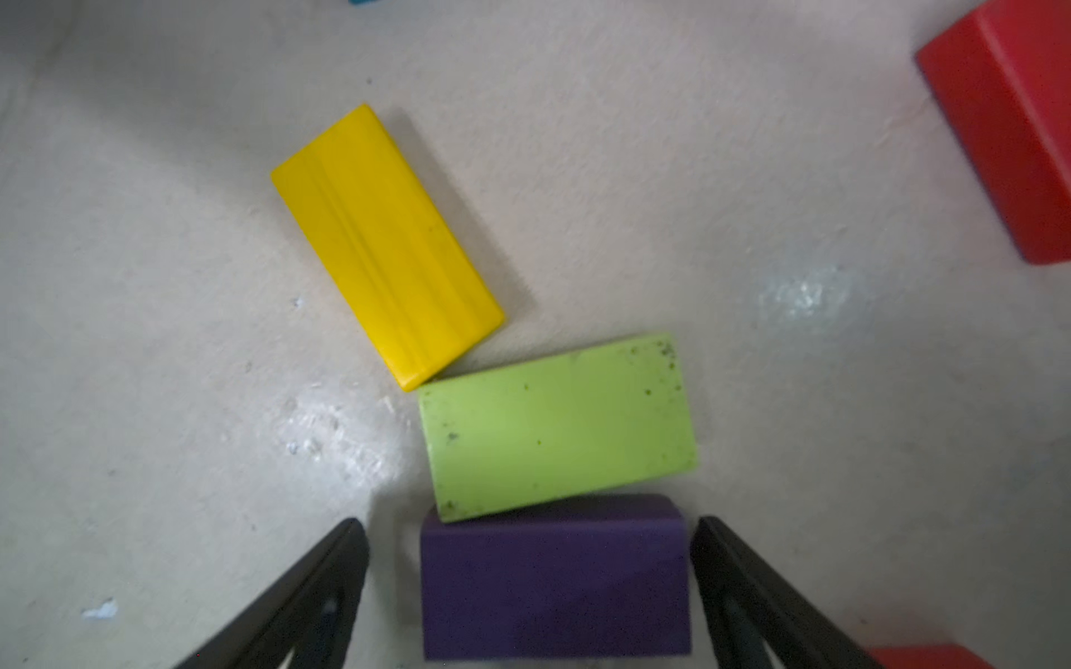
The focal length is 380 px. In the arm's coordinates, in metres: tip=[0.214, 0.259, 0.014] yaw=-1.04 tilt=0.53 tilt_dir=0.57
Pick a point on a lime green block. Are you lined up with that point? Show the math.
Lime green block: pixel (552, 428)
Going straight down, the gripper lands at: (532, 546)
Gap right in the picture ~ 0.004 m
Gap up in the picture ~ 0.029 m
Picture right, in the arm's axes = (cos(yaw), sin(yaw)) = (cos(-1.04), sin(-1.04)) = (0.506, -0.862)
Picture up, in the arm's axes = (-sin(yaw), cos(yaw)) = (0.862, 0.506)
Move = gap right * picture right + gap up * picture up = 0.004 * (0.506, -0.862) + 0.029 * (0.862, 0.506) = (0.027, 0.011) m
Target = tip + move = (0.214, 0.259) + (0.027, 0.011) = (0.241, 0.270) m
Length of the move = sqrt(0.027**2 + 0.011**2) = 0.029 m
Lined up (within 0.02 m)? 0.029 >= 0.02, so no
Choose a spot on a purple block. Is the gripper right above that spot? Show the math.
Purple block: pixel (559, 579)
Going straight down, the gripper lands at: (532, 546)
Gap right in the picture ~ 0.007 m
Gap up in the picture ~ -0.004 m
Picture right, in the arm's axes = (cos(yaw), sin(yaw)) = (cos(-1.04), sin(-1.04)) = (0.506, -0.862)
Picture up, in the arm's axes = (-sin(yaw), cos(yaw)) = (0.862, 0.506)
Move = gap right * picture right + gap up * picture up = 0.007 * (0.506, -0.862) + (-0.004) * (0.862, 0.506) = (0.000, -0.008) m
Target = tip + move = (0.214, 0.259) + (0.000, -0.008) = (0.214, 0.251) m
Length of the move = sqrt(0.000**2 + (-0.008)**2) = 0.008 m
Lined up (within 0.02 m)? 0.008 < 0.02, so yes
